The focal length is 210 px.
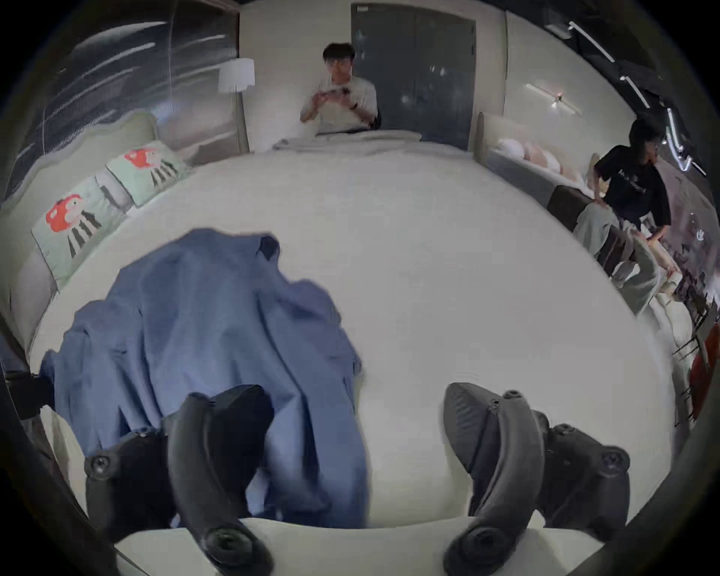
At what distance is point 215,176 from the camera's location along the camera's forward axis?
0.612 metres

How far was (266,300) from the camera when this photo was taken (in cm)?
15.7

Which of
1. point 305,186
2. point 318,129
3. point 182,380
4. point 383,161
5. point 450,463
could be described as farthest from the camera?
point 318,129

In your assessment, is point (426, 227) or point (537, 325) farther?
point (426, 227)

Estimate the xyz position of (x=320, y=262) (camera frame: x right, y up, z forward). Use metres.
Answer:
(-0.041, 0.027, 0.216)

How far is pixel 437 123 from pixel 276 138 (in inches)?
77.03

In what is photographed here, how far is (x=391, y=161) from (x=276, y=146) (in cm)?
72.6

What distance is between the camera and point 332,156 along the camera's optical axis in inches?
25.11

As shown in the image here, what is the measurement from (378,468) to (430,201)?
372 mm

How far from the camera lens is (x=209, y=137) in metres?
1.399

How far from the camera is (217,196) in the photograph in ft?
1.350

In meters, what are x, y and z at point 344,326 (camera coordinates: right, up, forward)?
(-0.012, -0.028, 0.161)

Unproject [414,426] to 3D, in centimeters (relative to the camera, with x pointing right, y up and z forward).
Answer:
(3.3, -8.3, 11.0)

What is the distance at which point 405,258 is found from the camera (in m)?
0.222

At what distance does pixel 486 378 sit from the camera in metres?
0.128

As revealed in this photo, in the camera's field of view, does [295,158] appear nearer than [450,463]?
No

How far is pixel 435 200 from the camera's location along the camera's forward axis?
0.344m

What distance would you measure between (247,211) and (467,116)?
290.6 cm

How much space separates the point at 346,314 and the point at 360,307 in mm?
13

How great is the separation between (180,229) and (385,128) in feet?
8.516

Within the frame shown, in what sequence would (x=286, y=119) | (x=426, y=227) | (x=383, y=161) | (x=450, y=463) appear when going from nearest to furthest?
(x=450, y=463)
(x=426, y=227)
(x=383, y=161)
(x=286, y=119)

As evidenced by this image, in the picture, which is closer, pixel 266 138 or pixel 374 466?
pixel 374 466

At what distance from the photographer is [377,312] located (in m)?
0.172
